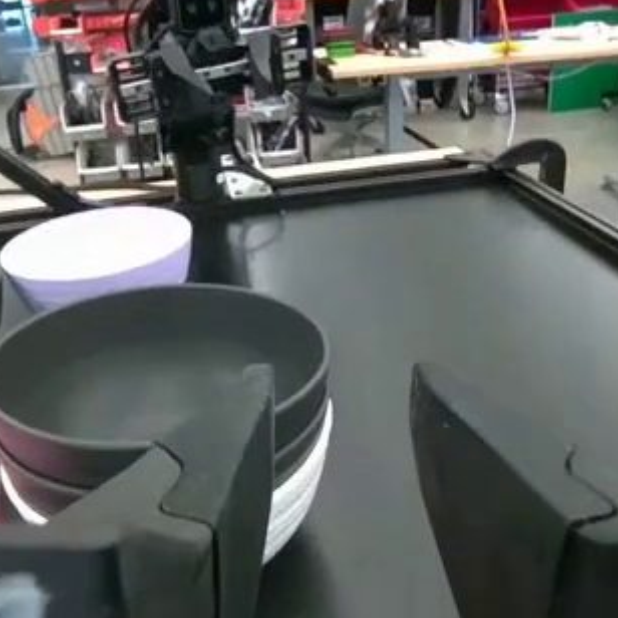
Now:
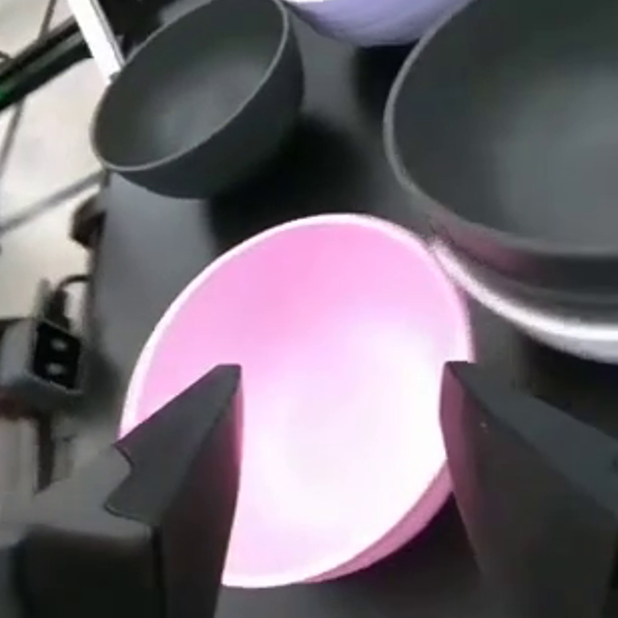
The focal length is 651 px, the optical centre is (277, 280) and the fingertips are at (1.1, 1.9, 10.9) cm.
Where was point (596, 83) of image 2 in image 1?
[162, 373]
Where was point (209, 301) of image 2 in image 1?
out of view
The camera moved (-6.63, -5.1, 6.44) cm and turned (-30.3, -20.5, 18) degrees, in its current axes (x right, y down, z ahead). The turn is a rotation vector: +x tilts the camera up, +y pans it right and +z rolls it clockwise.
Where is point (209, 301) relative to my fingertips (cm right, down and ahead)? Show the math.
Match in image 1: out of view, so can't triangulate
Estimated depth ≈ 30.6 cm
Right of the camera = (x − centre x) × depth / focal length = (209 − 277) × 30.6 / 651 = -3.2 cm
Down from the camera = (y − centre y) × depth / focal length = (301 − 280) × 30.6 / 651 = 1.0 cm
From the fingertips = (right, down, depth) − fingertips = (-3.2, 1.0, 30.6) − (1.1, 1.9, 10.9) = (-4.3, -0.9, 19.7) cm
Between the fingers? no
